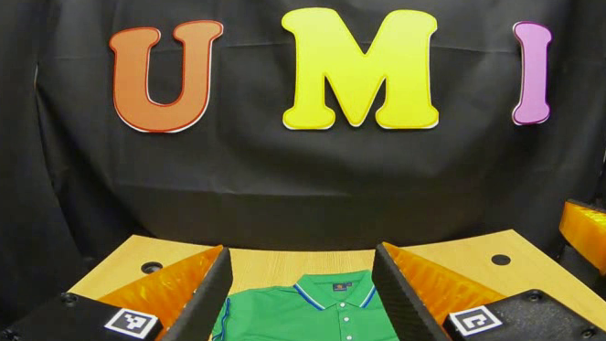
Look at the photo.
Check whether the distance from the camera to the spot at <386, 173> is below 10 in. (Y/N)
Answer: N
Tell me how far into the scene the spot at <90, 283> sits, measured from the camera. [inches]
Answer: Approximately 18.5 in.
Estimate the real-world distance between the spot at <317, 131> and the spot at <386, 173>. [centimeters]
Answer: roughly 18.2 cm
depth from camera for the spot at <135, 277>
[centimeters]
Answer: Its depth is about 53.9 cm.
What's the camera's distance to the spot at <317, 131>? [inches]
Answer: That's 24.1 in.
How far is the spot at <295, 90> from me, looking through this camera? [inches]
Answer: 23.5 in or so.
